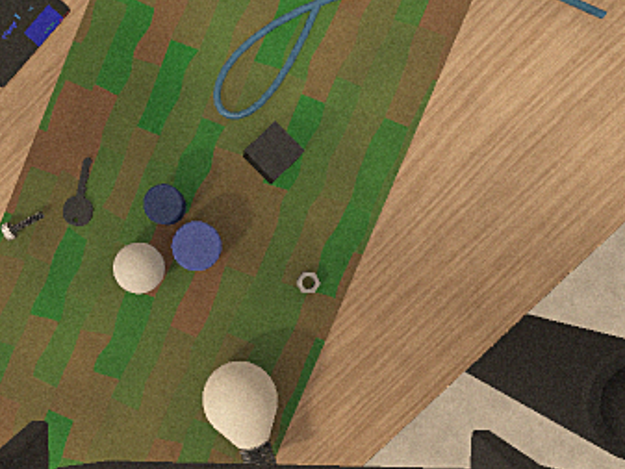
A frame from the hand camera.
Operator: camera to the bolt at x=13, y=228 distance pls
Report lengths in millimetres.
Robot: About 383 millimetres.
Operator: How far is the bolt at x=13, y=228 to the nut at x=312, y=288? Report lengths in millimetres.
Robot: Straight line: 244 millimetres.
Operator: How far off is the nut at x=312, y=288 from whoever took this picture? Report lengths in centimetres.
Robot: It's 42.5 centimetres away.
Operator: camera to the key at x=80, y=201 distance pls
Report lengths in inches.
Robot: 15.7 inches or so.
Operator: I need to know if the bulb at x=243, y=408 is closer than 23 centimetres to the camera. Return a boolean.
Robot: false
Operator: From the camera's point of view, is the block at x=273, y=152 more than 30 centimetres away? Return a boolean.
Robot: true
